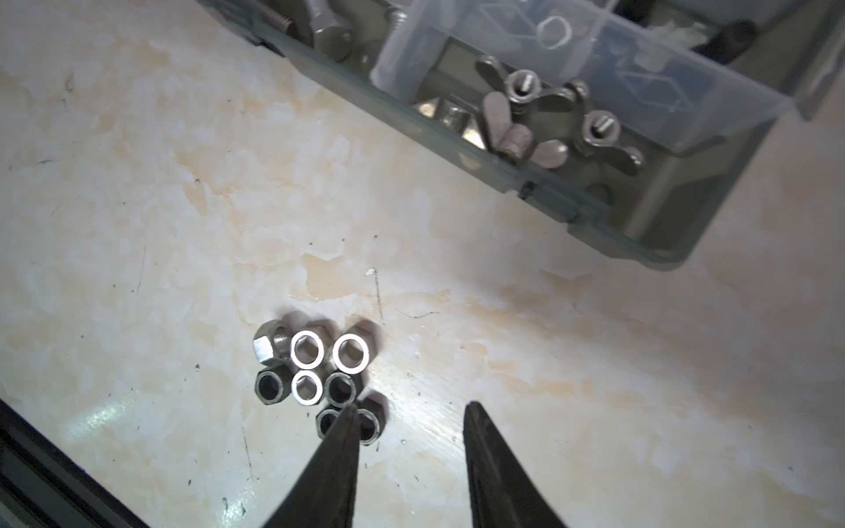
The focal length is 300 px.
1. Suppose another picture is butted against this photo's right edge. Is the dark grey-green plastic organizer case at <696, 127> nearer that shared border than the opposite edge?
Yes
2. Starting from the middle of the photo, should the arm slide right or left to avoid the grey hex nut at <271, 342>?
Right
